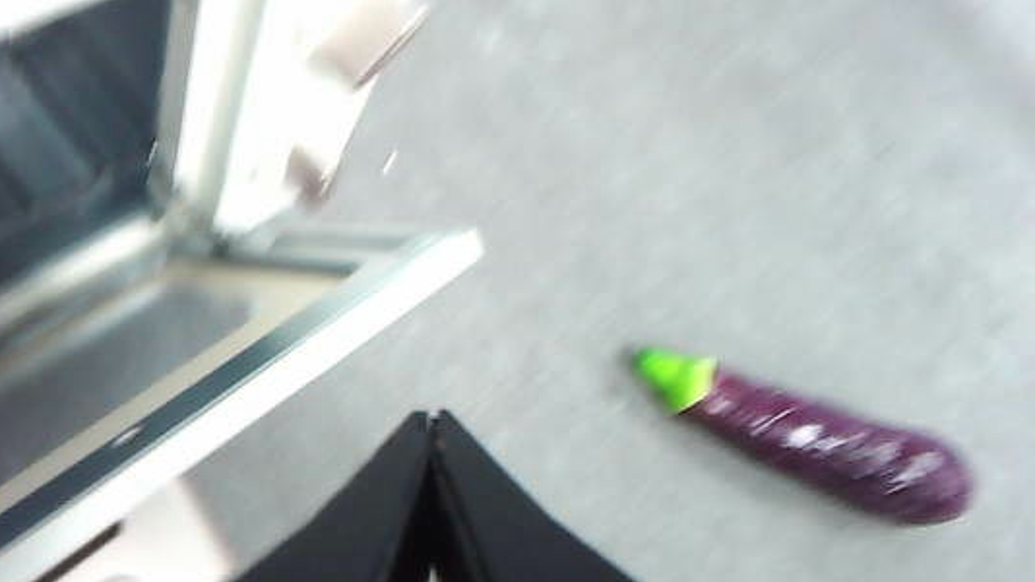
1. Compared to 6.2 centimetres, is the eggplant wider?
No.
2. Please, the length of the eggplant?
That's around 16.1 centimetres.
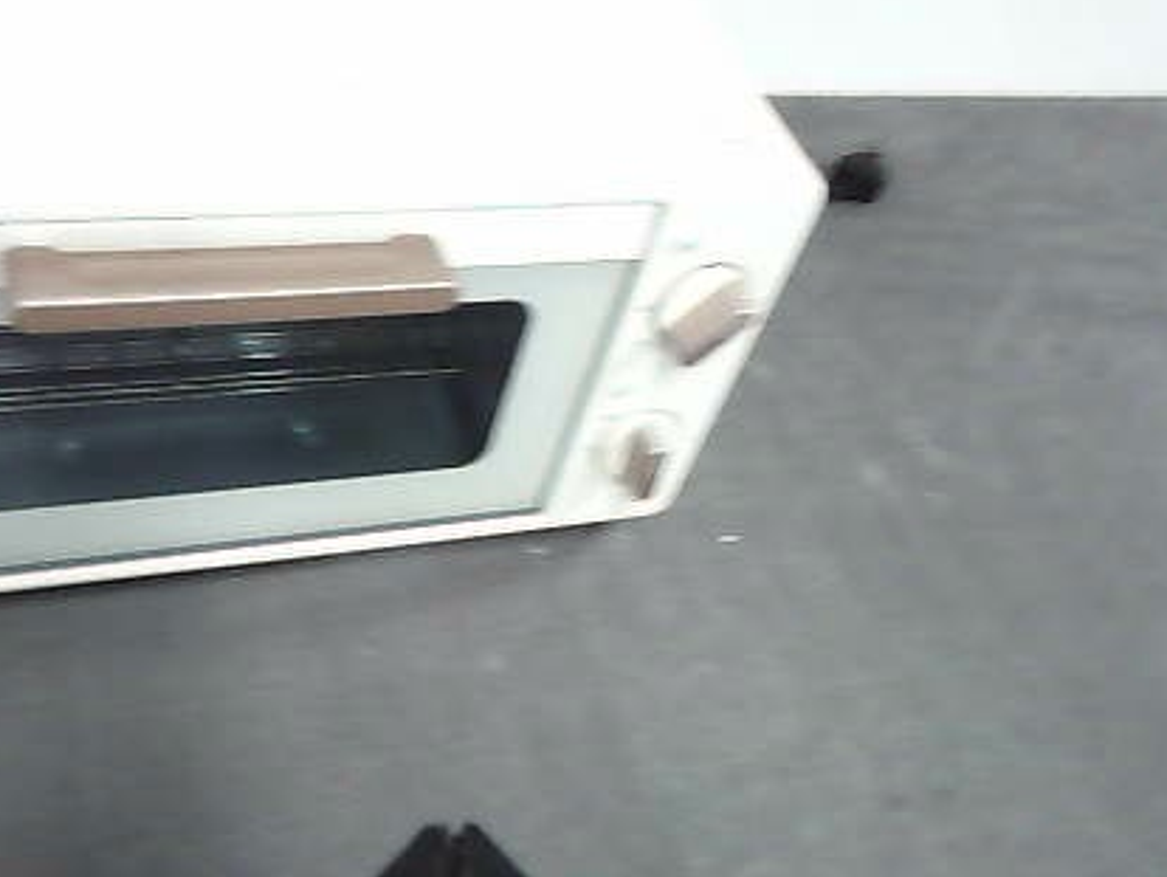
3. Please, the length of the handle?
That's around 13.3 centimetres.
